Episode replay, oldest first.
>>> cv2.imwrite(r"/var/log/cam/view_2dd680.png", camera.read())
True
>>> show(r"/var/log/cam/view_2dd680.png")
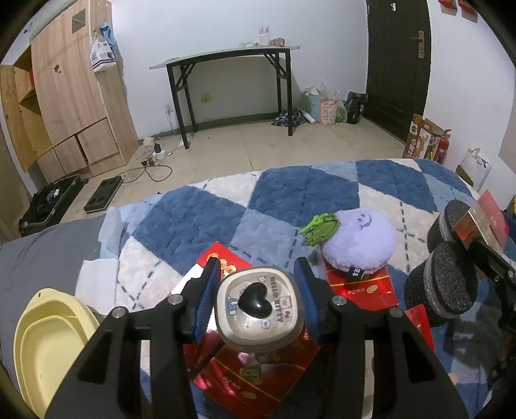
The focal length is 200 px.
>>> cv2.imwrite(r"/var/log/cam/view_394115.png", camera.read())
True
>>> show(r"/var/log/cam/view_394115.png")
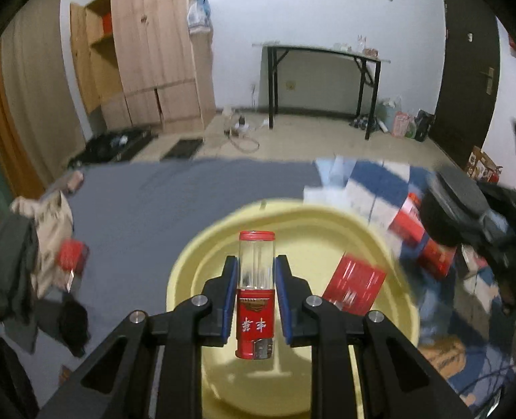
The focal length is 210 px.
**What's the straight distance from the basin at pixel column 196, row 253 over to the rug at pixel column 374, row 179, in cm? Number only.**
31.9

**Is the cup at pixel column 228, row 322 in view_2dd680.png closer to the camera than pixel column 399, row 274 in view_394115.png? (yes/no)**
Yes

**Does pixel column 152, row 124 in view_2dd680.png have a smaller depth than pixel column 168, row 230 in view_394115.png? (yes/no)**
No

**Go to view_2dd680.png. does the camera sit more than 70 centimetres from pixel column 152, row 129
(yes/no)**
Yes

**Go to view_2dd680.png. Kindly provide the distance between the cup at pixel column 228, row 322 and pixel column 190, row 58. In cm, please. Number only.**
142.2

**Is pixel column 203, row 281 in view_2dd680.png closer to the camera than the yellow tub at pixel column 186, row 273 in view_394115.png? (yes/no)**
Yes

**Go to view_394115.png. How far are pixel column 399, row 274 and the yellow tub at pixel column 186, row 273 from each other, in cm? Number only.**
24.4

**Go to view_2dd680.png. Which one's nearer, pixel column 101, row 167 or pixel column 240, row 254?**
pixel column 240, row 254

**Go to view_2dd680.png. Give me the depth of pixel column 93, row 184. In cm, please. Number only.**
118.9

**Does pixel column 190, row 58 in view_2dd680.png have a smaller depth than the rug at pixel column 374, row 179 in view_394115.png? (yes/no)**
No

